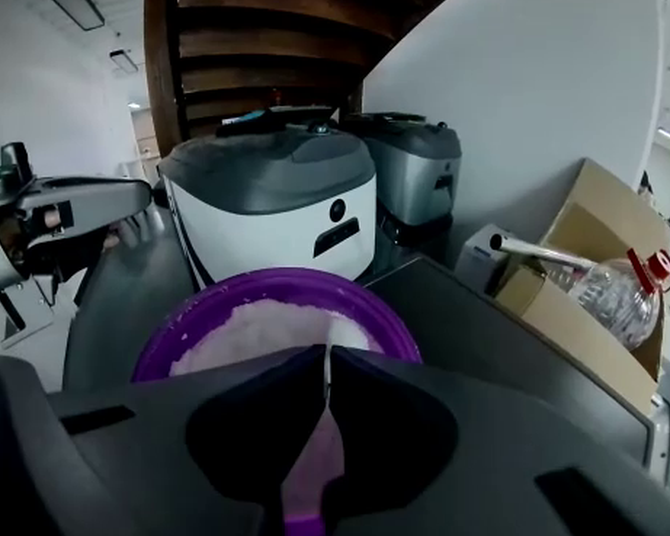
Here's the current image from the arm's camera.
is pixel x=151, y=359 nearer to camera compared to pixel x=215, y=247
yes
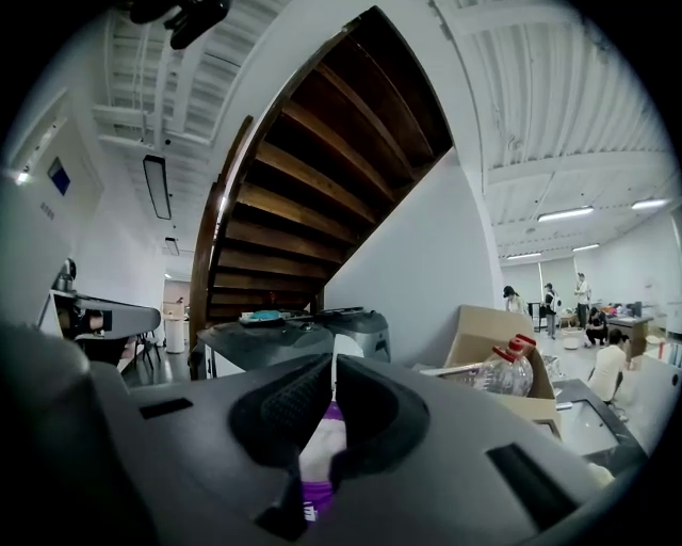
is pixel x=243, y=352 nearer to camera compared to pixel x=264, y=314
yes
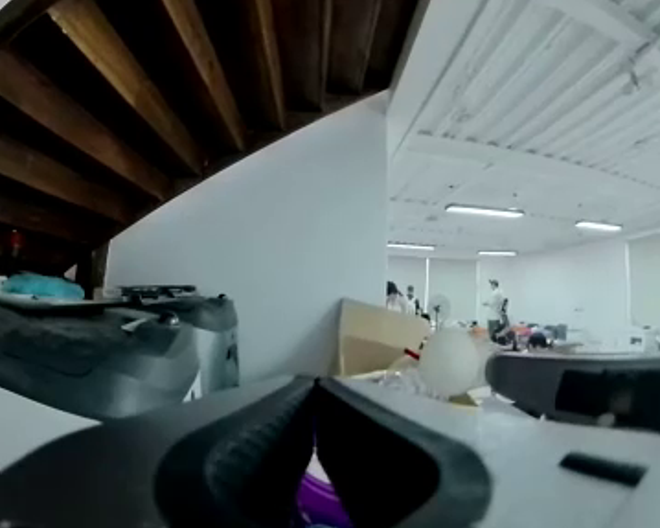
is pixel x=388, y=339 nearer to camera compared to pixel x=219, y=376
no
